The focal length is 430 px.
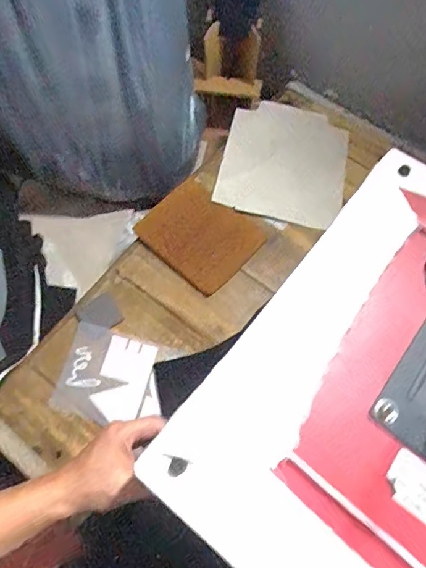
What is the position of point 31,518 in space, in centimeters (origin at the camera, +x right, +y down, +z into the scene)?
(-17.5, 22.6, 41.4)

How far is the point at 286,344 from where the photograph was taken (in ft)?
1.39

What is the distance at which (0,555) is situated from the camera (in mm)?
399

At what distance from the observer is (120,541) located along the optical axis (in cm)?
45.5

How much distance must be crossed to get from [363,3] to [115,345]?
2.411 feet

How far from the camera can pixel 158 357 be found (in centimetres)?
64.4

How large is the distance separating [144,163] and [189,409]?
53.6 cm

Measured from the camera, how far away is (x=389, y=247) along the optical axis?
477 mm

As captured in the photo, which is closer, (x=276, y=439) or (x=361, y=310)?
(x=276, y=439)

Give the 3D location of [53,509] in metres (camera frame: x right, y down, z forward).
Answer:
(-0.157, 0.222, 0.422)

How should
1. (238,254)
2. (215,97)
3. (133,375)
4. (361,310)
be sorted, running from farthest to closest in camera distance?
1. (215,97)
2. (238,254)
3. (133,375)
4. (361,310)

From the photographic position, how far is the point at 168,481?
37.1 cm

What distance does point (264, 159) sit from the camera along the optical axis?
0.78 metres

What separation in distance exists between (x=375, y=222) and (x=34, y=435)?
0.54 m

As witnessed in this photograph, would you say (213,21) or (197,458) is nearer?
(197,458)

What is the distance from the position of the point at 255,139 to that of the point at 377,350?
504 mm

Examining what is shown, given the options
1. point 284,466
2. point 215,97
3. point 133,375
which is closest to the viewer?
point 284,466

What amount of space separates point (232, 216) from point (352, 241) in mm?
290

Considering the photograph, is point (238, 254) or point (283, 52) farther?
point (283, 52)

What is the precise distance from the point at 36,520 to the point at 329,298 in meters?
0.36

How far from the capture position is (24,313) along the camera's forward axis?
688 mm

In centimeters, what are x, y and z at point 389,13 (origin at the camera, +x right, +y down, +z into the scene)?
(31.5, -48.1, 76.4)

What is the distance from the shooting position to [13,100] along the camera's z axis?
0.62 metres
